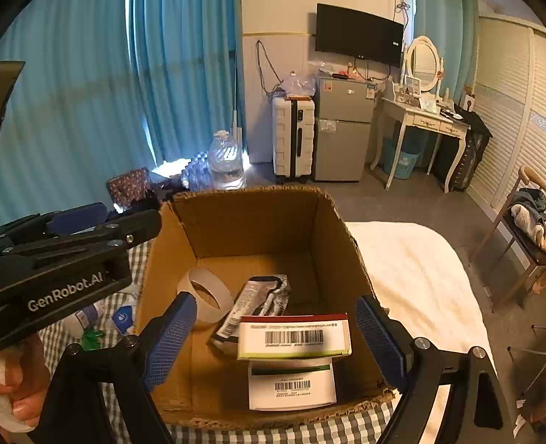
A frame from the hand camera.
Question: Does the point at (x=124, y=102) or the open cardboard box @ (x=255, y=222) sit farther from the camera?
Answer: The point at (x=124, y=102).

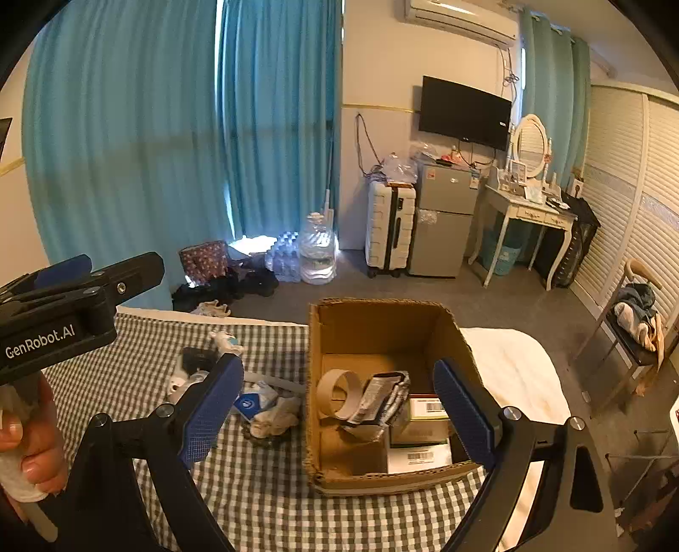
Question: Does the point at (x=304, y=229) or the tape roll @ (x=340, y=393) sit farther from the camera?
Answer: The point at (x=304, y=229).

